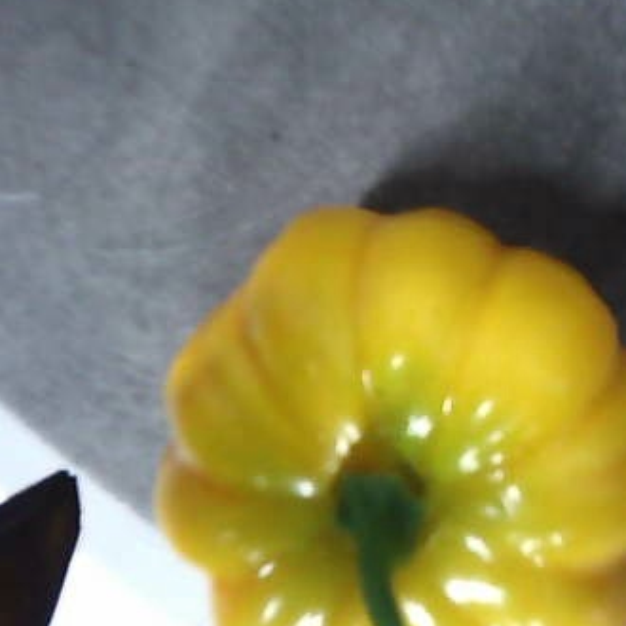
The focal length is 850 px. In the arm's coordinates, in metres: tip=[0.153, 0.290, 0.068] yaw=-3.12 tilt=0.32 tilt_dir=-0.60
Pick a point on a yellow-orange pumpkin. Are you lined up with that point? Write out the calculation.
Yellow-orange pumpkin: at (420, 467)
Spot straight below the gripper: (401, 497)
Error right in the image ≈ 0.004 m
Error up in the image ≈ 0.006 m
Image right, in the arm's axes = (cos(yaw), sin(yaw)) = (cos(-3.12), sin(-3.12)) = (-1.000, -0.022)
Image up, in the arm's axes = (-sin(yaw), cos(yaw)) = (0.022, -1.000)
Move = error right × image right + error up × image up = 0.004 × (-1.000, -0.022) + 0.006 × (0.022, -1.000) = (-0.004, -0.006) m
New position = tip + move = (0.153, 0.290) + (-0.004, -0.006) = (0.149, 0.284) m
Distance to move = √((-0.004)² + (-0.006)²) = 0.007 m
Lined up (within 0.02 m)? 0.007 < 0.02, so yes
